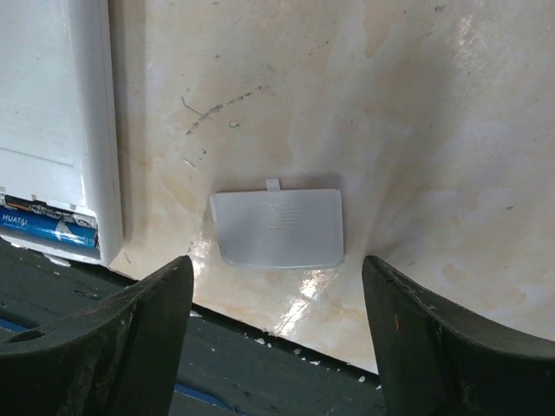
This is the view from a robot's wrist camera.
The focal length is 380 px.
Prompt: Next, the distance between the blue-banded battery near (46,228) and the loose grey bay cover near (279,228). In inches, please.
Response: 3.7

Prompt: Next, the distance between the remote control near (24,113) and pixel (210,92). In inches, please.
Response: 2.3

Prompt: Next, the distance between pixel (460,25) and pixel (131,35). In inches, please.
Response: 3.9

Prompt: Next, the distance between pixel (500,65) and pixel (344,249). In inches, please.
Response: 3.2

Prompt: Next, the distance between pixel (167,175) and pixel (511,258). In inches, please.
Response: 5.3

Prompt: Guess how far the loose grey bay cover near (279,228) is from the lens. In inches, please.
Response: 5.8

Prompt: I'd like to know which is nearer the camera: pixel (167,175) or pixel (500,65).
Response: pixel (500,65)

Prompt: closest to cam between the remote control near (24,113) and the blue-banded battery near (46,228)?
Response: remote control

